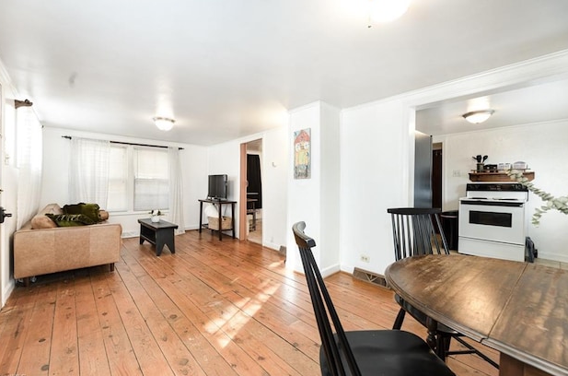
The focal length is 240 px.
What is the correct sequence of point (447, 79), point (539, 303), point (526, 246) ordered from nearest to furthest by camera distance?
point (539, 303) < point (447, 79) < point (526, 246)

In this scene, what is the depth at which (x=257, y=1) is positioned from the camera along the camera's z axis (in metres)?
1.37

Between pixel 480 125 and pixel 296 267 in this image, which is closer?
pixel 296 267

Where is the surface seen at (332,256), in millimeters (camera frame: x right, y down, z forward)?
(660, 927, 3206)

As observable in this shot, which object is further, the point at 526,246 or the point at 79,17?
the point at 526,246

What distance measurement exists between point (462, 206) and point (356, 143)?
2416mm

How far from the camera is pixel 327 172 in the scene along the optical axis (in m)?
3.11

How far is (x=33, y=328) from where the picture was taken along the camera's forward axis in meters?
1.90

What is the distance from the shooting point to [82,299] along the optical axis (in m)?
2.42

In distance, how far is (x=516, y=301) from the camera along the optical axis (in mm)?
872

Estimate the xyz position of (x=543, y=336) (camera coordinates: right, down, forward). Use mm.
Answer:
(715, 409, 659)

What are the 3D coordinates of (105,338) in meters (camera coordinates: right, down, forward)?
(-1.36, 1.15, 1.79)

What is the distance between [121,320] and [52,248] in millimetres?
1479

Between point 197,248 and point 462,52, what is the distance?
14.7 feet

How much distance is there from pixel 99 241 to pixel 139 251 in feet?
4.15

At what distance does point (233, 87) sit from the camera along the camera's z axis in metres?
2.57

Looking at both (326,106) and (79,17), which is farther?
(326,106)

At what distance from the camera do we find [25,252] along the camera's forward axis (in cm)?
255

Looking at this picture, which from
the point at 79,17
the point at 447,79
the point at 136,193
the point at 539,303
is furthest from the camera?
the point at 136,193

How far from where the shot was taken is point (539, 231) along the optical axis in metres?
3.89

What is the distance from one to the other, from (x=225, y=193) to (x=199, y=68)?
3444mm

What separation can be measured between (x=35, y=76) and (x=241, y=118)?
7.51 feet

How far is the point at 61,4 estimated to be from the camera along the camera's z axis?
54.9 inches
